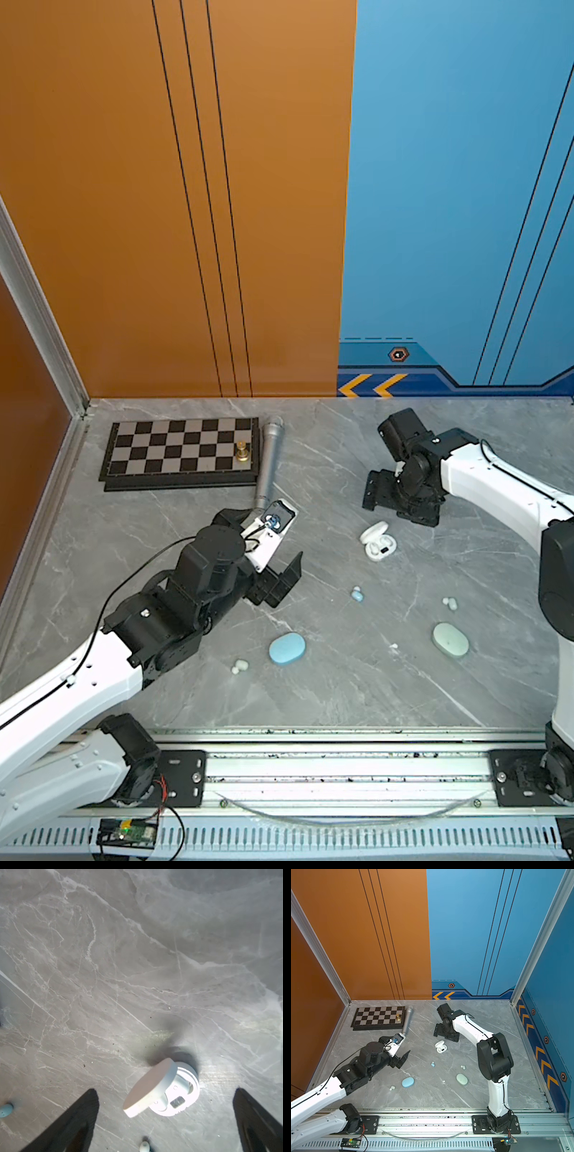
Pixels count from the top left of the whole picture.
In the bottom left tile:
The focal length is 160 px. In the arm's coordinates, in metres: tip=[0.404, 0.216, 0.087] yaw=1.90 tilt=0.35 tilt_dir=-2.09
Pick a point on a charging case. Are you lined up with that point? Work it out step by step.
Charging case: pixel (150, 1089)
Spot straight below the gripper: (173, 1065)
Error right in the picture ≈ -0.016 m
Error up in the picture ≈ -0.015 m
Picture right, in the arm's axes = (cos(yaw), sin(yaw)) = (cos(1.90), sin(1.90)) = (-0.323, 0.946)
Picture up, in the arm's axes = (-sin(yaw), cos(yaw)) = (-0.946, -0.323)
Move = error right * picture right + error up * picture up = -0.016 * (-0.323, 0.946) + (-0.015) * (-0.946, -0.323) = (0.019, -0.010) m
Target = tip + move = (0.404, 0.216) + (0.019, -0.010) = (0.423, 0.206) m
Distance to move = sqrt(0.019^2 + (-0.010)^2) = 0.021 m
Lined up (within 0.02 m)? 0.021 >= 0.02, so no
